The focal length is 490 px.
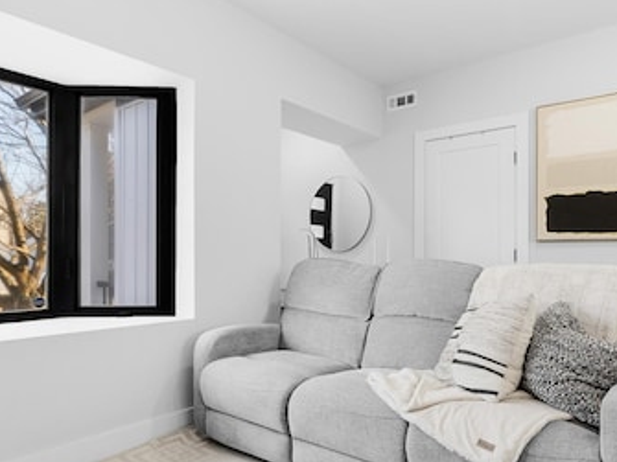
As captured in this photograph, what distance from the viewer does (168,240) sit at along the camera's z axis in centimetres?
289

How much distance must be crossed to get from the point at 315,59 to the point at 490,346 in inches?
103

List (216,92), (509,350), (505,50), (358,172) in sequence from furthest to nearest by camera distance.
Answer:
(358,172) > (505,50) > (216,92) > (509,350)

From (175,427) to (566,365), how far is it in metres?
1.96

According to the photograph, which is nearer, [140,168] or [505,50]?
[140,168]

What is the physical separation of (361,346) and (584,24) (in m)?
2.58

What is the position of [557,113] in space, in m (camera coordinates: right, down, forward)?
(1.73, -0.81, 3.47)

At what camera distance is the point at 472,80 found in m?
3.91

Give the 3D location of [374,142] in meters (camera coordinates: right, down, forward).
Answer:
(0.60, -0.79, 4.50)

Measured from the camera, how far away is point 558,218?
3.42 metres

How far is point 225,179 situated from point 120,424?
1450 millimetres

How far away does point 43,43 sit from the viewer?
7.56 ft

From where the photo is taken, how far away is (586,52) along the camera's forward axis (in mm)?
3405

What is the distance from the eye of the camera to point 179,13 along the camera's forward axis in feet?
8.97

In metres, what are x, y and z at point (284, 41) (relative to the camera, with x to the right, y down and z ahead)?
(-0.16, -1.29, 3.44)

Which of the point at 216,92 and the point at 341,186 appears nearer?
the point at 216,92

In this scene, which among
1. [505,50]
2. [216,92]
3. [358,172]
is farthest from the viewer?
[358,172]

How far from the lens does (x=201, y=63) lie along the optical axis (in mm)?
2835

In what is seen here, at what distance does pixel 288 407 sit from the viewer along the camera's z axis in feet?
6.90

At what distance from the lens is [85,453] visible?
2216 millimetres

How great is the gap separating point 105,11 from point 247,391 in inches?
75.4

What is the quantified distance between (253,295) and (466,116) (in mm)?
2213

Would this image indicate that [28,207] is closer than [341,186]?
Yes
